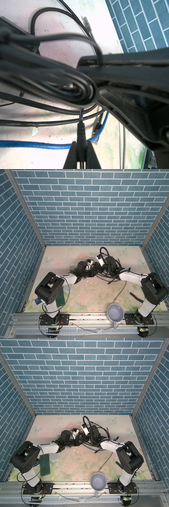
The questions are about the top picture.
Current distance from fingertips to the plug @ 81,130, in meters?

0.013 meters

